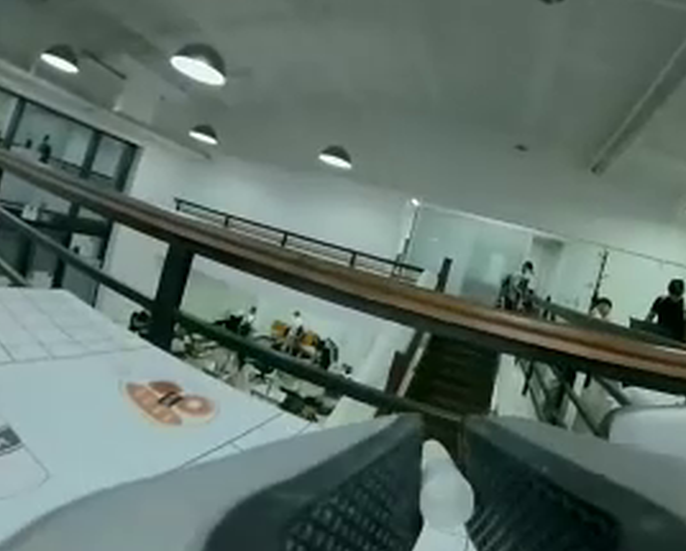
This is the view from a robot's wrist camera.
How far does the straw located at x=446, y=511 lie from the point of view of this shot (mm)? Approx. 93 millimetres
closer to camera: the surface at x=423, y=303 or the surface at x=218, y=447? The surface at x=218, y=447
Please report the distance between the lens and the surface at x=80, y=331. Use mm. Approx. 673 millimetres
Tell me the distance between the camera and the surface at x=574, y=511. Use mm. Approx. 58 millimetres
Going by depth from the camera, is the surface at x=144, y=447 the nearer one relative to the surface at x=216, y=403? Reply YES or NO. YES
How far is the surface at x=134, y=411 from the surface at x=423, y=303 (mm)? Approx. 495 millimetres
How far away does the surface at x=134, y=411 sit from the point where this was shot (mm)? Approx. 499 millimetres
